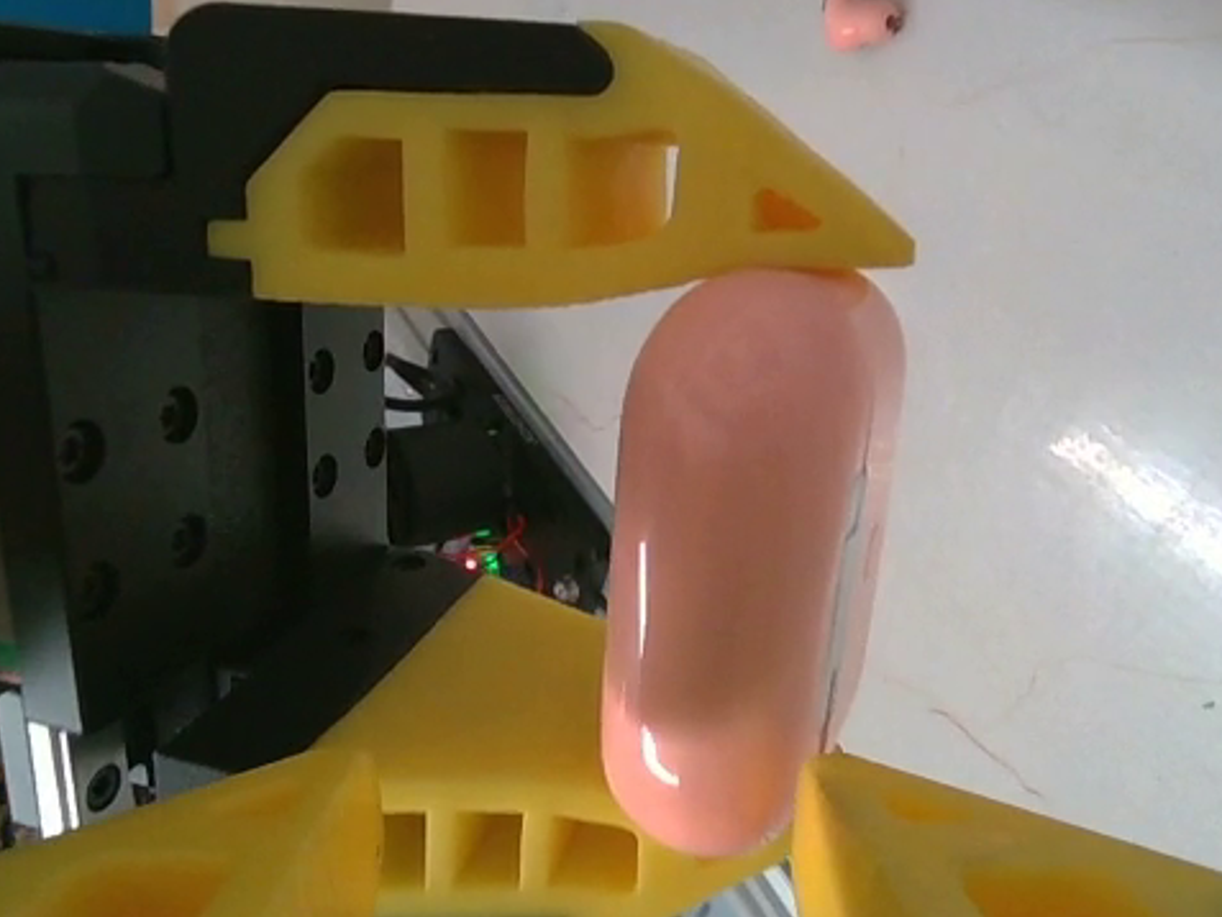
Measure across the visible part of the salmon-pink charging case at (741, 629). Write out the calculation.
Actual span ≈ 5.7 cm
Opposite edges: (721, 855), (774, 273)
Apparent span = √((774 − 721)² + (855 − 273)²) = 584 px
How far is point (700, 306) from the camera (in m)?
0.091
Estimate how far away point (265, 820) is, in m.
0.074
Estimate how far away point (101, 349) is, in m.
0.106
